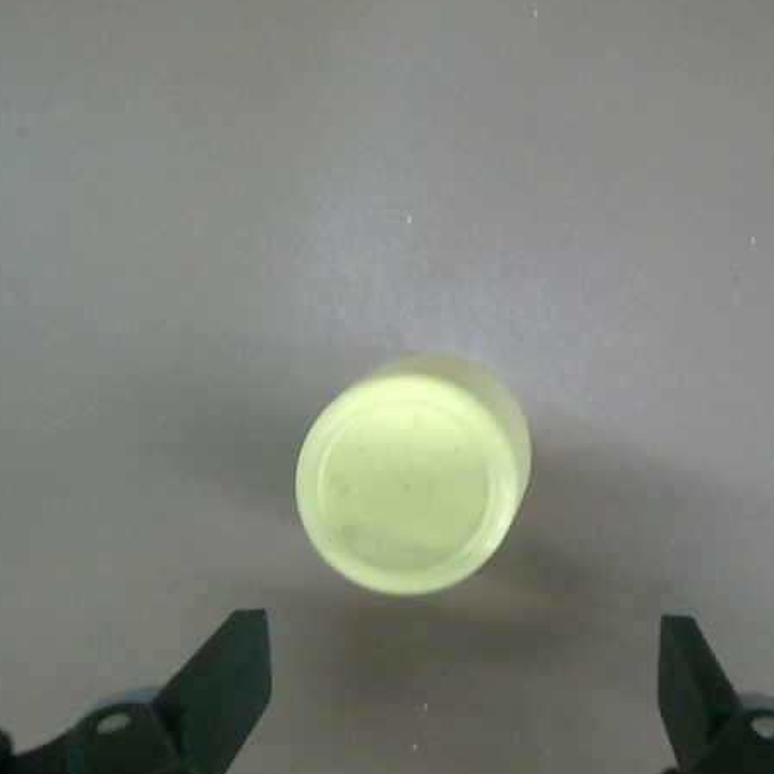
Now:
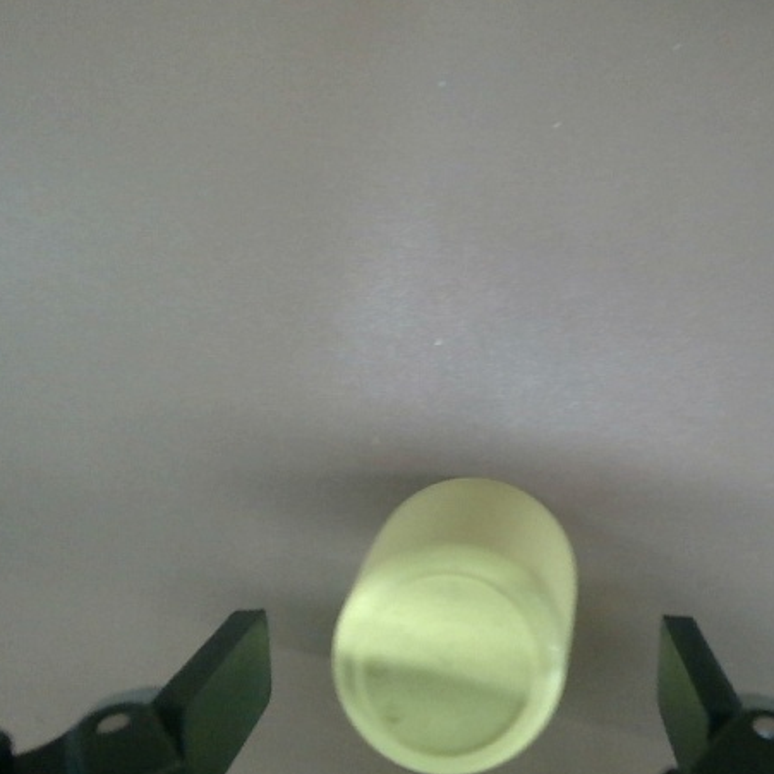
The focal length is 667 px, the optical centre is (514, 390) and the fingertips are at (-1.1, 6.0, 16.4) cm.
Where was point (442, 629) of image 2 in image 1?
[402, 453]
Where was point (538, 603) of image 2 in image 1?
[496, 433]
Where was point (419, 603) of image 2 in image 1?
[382, 428]
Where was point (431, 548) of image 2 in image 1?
[396, 377]
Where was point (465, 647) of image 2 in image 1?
[424, 471]
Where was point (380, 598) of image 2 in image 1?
[344, 420]
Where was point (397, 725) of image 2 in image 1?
[354, 540]
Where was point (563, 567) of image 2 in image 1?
[522, 429]
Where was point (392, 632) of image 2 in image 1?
[354, 452]
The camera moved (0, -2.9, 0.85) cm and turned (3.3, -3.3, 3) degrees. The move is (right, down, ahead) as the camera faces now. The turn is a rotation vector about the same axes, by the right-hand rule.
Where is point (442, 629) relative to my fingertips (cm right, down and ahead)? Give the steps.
Same point in image 1: (402, 453)
Lens distortion: small
Without the rotation = (402, 453) rotated by (-3.3, 3.3, -3) degrees = (445, 496)
Shift in y = 496 − 629 = -133 px
Pixels from centre = 496 − 390 = 106 px
Depth = (focal length × move down − pixels from centre × move ahead) / shift = (667 × (-2.9) − 106 × 0.85) / (-133) = (-1934.3 − 90.1) / (-133) = -2024.4 / (-133) = 15.2 cm
Right of the camera = (x − centre x) × depth / focal length = (442 − 514) × 15.2 / 667 = -1.6 cm
Down from the camera = (y − centre y) × depth / focal length = (629 − 390) × 15.2 / 667 = 5.4 cm
Offset = (right, down, depth) − fingertips = (-1.6, 5.4, 15.2) − (-1.1, 6.0, 16.4) = (-0.5, -0.6, -1.2) cm
Would closing now pinch that exact spot? yes
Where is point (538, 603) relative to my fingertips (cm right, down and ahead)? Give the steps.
Same point in image 1: (496, 433)
Lens distortion: small
Without the rotation = (496, 433) rotated by (-3.3, 3.3, -3) degrees = (538, 472)
Shift in y = 472 − 603 = -131 px
Pixels from centre = 472 − 390 = 82 px
Depth = (focal length × move down − pixels from centre × move ahead) / shift = (667 × (-2.9) − 82 × 0.85) / (-131) = (-1934.3 − 69.7) / (-131) = -2004 / (-131) = 15.3 cm
Right of the camera = (x − centre x) × depth / focal length = (538 − 514) × 15.3 / 667 = 0.6 cm
Down from the camera = (y − centre y) × depth / focal length = (603 − 390) × 15.3 / 667 = 4.9 cm
Offset = (right, down, depth) − fingertips = (0.6, 4.9, 15.3) − (-1.1, 6.0, 16.4) = (1.7, -1.1, -1.1) cm
Would closing now pinch that exact spot? maybe
